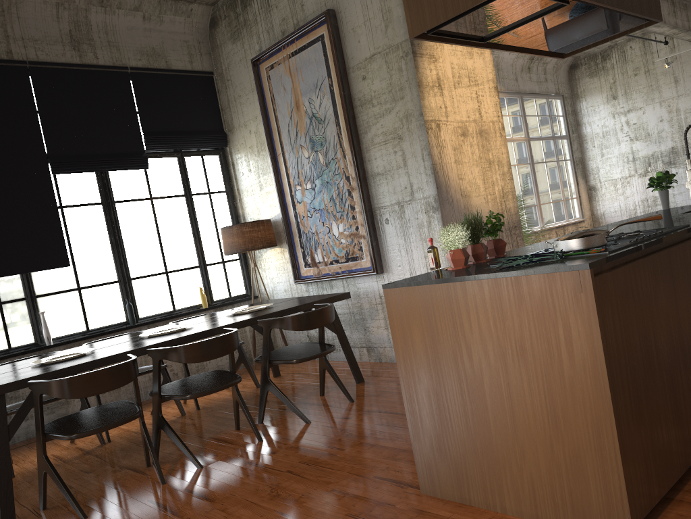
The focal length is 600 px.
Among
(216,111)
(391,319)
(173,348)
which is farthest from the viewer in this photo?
(216,111)

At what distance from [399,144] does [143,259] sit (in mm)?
3851

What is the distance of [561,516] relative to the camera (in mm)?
2863

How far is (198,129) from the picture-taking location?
28.6 ft

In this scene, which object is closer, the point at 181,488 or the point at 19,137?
the point at 181,488

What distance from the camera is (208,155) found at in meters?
8.89

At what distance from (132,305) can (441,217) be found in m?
4.25

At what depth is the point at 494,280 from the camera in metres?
2.90

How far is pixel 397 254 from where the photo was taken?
692 cm

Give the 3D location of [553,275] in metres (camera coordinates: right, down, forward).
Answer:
(0.93, -0.02, 2.67)

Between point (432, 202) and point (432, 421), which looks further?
point (432, 202)

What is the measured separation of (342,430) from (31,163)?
5070 mm

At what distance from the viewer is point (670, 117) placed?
1468 cm

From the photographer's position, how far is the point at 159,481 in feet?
15.2

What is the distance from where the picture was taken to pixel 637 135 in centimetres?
1532

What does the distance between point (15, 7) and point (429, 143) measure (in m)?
5.22

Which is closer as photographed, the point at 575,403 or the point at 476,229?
the point at 575,403

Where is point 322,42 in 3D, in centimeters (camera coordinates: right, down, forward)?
(-27, -280, 711)

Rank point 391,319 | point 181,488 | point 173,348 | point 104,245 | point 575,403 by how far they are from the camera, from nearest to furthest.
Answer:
point 575,403
point 391,319
point 181,488
point 173,348
point 104,245

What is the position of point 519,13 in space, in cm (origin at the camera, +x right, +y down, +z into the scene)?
(89, -136, 307)

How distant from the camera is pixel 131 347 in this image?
5177 millimetres

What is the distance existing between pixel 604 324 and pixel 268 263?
665 centimetres

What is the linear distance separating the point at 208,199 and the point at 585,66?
11925mm
